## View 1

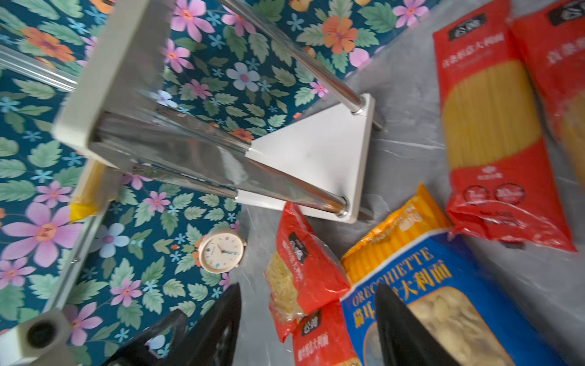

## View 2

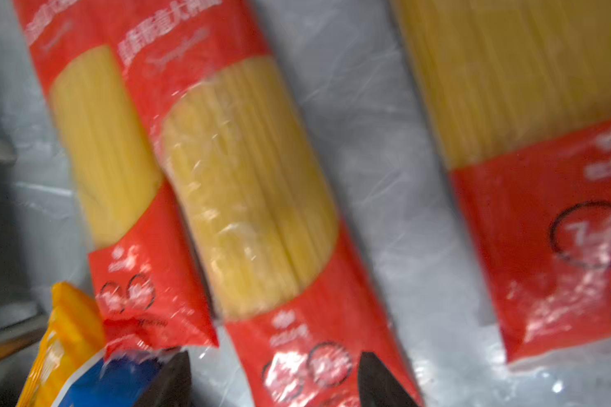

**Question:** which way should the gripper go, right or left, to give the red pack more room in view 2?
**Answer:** left

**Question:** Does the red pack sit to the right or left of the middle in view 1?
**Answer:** right

